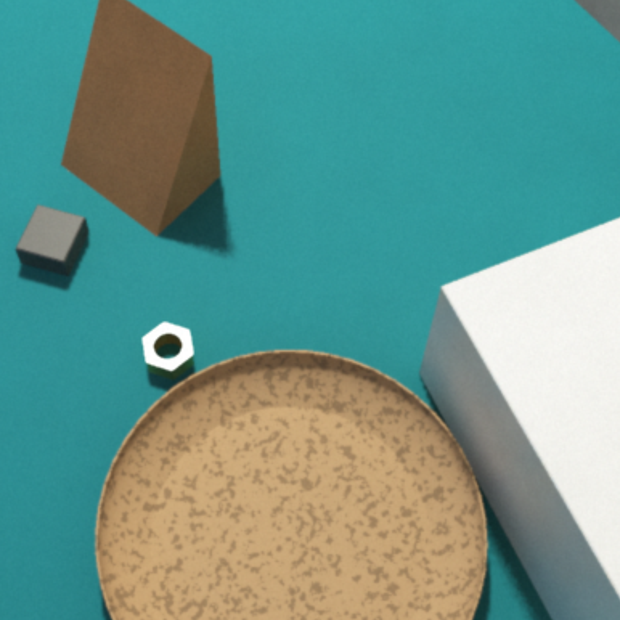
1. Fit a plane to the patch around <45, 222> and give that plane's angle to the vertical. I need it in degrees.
90 degrees
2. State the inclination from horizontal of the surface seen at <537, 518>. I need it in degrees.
90 degrees
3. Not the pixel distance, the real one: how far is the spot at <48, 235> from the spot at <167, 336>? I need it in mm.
94 mm
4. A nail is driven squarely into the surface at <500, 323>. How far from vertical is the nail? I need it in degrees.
0 degrees
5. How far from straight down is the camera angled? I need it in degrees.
28 degrees
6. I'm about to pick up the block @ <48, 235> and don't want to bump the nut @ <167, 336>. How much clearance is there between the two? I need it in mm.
67 mm
